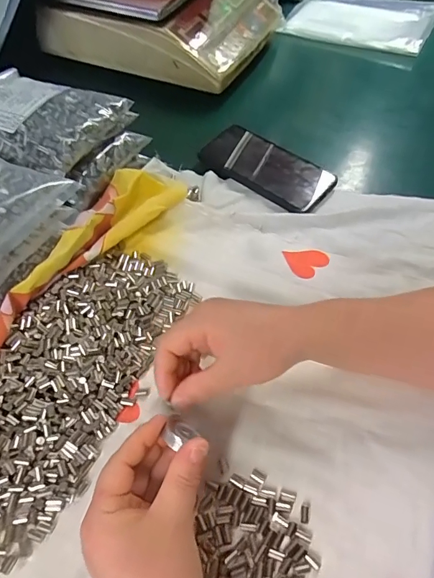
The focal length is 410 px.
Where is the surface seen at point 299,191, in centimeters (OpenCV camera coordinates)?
(9.5, -11.3, 48.1)

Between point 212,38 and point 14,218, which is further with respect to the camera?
point 212,38

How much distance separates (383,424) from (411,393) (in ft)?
0.12

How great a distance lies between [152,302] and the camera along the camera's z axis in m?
0.39

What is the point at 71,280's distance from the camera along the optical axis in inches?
15.55

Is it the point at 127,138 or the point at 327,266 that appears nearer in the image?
the point at 327,266

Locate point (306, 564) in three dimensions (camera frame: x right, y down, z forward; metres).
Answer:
(0.058, 0.181, 0.267)

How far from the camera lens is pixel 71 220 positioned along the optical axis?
397mm

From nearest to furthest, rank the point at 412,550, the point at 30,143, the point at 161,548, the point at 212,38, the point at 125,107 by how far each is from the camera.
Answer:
the point at 161,548
the point at 412,550
the point at 30,143
the point at 125,107
the point at 212,38

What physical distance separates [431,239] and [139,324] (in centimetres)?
32.1

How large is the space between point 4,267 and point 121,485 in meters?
0.21

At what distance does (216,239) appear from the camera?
0.44m

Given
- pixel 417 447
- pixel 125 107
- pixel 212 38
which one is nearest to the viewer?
pixel 417 447

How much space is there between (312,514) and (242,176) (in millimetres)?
362

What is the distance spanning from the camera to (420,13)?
0.76m

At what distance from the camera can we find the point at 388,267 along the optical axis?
42.1 centimetres

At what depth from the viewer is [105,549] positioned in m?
0.22

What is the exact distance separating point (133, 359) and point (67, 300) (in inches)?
3.53

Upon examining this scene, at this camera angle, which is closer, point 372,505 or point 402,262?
point 372,505

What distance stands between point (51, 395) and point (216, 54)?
0.54m

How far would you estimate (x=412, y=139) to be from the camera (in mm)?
561

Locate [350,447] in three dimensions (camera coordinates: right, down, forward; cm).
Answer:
(10.2, 12.2, 31.6)

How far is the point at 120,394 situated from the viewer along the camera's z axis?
33.4 cm
